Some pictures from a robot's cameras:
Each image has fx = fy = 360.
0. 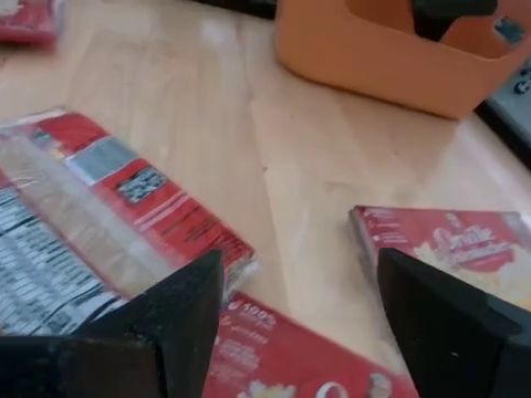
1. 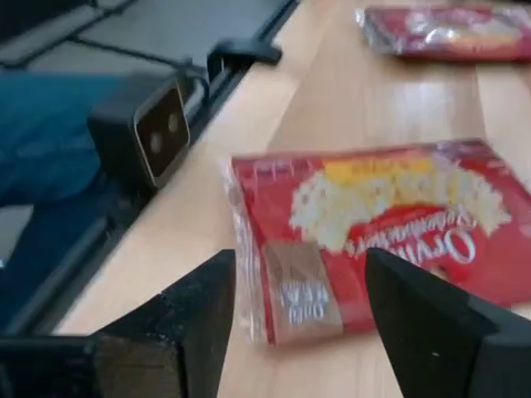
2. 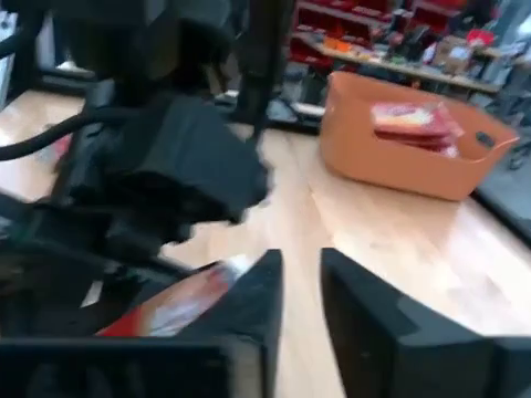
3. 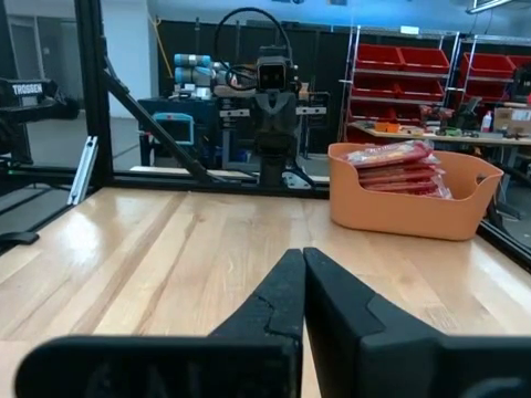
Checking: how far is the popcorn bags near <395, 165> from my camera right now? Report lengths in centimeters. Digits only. 58.2
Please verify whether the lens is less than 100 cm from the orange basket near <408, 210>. Yes.
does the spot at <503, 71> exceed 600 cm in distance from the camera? No.
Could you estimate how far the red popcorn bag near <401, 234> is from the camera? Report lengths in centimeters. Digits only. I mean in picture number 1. 16.7
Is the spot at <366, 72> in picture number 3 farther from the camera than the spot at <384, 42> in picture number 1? Yes.
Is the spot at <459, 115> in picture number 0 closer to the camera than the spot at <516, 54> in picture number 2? Yes.
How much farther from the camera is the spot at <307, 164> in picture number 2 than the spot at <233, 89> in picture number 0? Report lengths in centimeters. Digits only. 22.5
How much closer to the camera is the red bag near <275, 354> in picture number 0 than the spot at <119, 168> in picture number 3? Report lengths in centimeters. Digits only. 65.0
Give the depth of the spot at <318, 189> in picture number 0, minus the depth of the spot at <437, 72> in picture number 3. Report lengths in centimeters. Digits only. -362.4
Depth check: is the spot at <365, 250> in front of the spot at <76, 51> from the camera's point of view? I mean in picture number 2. No.
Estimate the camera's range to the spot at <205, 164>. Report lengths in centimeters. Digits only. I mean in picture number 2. 12.7
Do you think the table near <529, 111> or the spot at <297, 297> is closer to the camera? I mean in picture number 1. spot at <297, 297>
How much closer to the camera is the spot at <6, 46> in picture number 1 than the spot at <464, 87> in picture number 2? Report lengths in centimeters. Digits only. 131.3
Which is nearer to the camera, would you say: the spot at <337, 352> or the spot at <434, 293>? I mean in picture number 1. spot at <434, 293>
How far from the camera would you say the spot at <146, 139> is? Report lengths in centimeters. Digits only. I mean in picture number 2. 12.8
